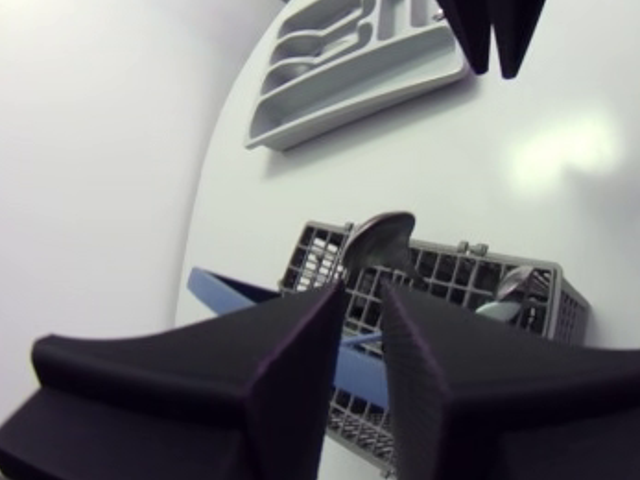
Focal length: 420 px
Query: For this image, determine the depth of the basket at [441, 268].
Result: Roughly 25.3 cm from the viewpoint.
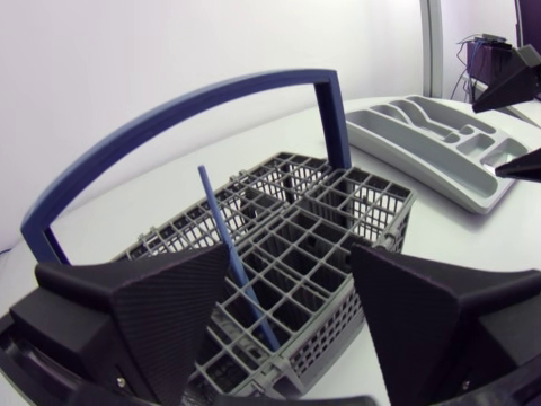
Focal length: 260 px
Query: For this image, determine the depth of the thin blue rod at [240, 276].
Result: Roughly 14.0 cm from the viewpoint.
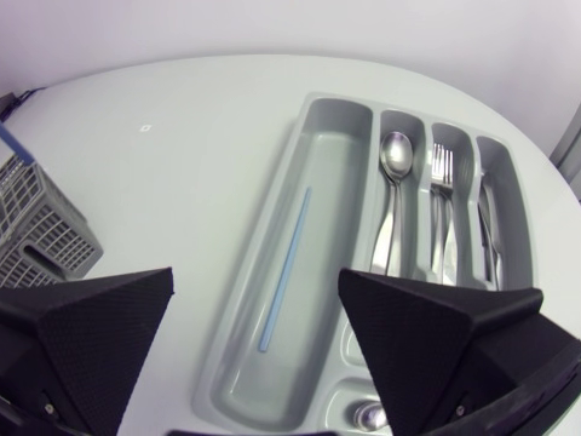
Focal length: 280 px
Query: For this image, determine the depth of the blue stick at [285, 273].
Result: Roughly 25.2 cm from the viewpoint.
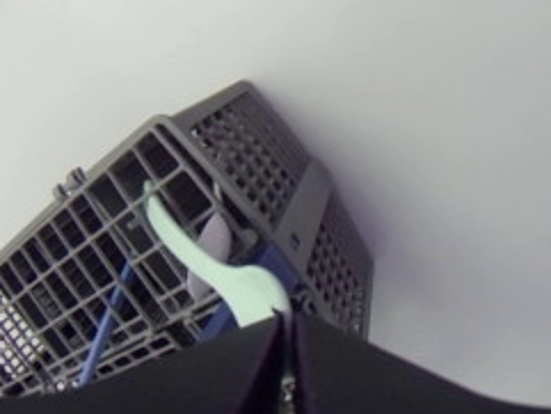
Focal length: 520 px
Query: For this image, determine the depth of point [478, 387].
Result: Roughly 34.8 cm from the viewpoint.
